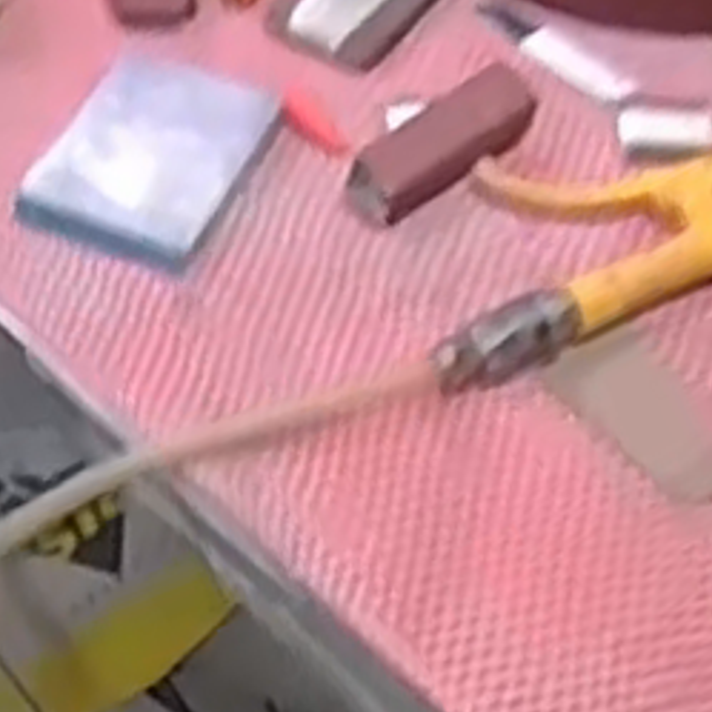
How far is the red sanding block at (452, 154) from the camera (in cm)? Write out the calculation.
Opposite edges: (348, 202), (529, 84)
True size ≈ 8.1 cm
Size in the image = √((529 - 348)² + (202 - 84)²) = 216 px
Focal length ≈ 1760 px
Depth = focal length · true size / size in the image = 1760 · 8.1 / 216 = 66.0 cm
